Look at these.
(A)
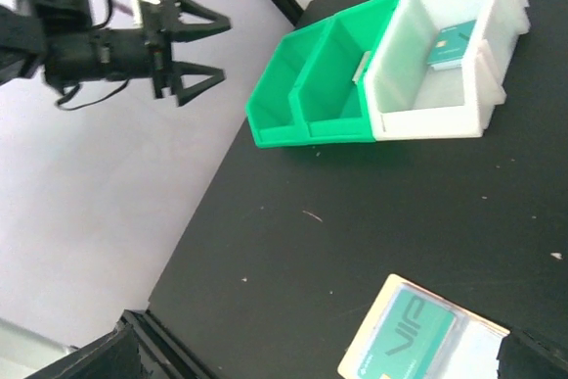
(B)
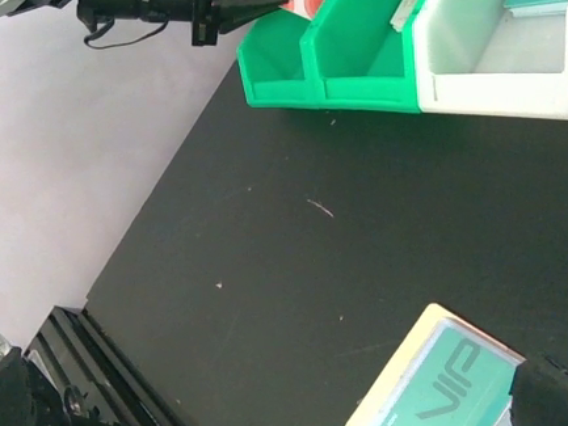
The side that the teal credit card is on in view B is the right.
